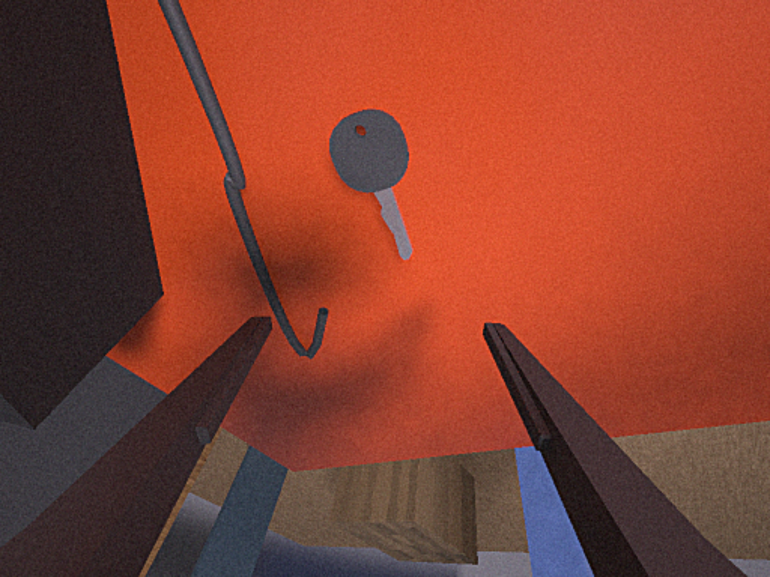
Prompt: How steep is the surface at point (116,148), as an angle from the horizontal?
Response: 90 degrees.

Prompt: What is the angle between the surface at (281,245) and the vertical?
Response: 90 degrees.

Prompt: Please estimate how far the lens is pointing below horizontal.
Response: 48 degrees.

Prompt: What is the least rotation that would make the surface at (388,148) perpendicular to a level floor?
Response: 90 degrees.

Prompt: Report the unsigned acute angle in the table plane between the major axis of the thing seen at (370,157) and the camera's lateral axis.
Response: 71 degrees.

